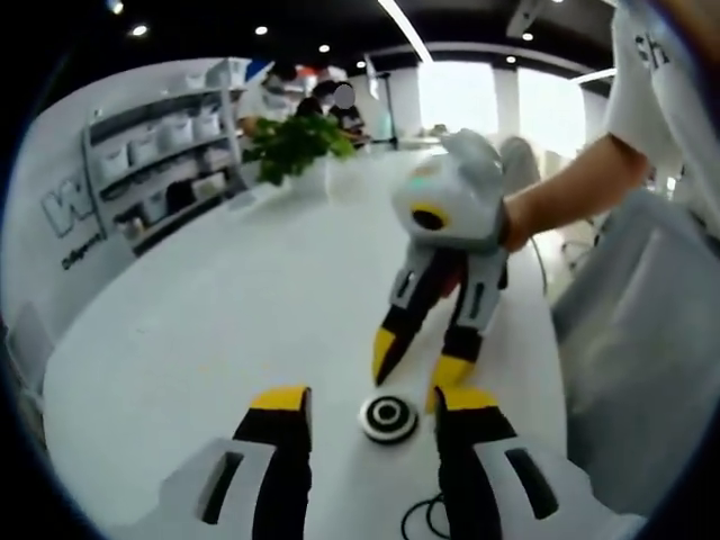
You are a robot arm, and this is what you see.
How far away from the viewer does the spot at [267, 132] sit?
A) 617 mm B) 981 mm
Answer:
A
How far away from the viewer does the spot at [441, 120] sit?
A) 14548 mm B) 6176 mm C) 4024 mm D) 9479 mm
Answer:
C
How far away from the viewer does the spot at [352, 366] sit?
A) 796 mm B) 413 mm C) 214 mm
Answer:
C
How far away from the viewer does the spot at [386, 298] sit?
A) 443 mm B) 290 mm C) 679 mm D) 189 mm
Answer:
B
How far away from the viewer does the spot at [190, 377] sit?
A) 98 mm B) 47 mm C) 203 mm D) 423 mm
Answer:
C
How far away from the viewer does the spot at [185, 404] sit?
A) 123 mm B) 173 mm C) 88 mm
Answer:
B
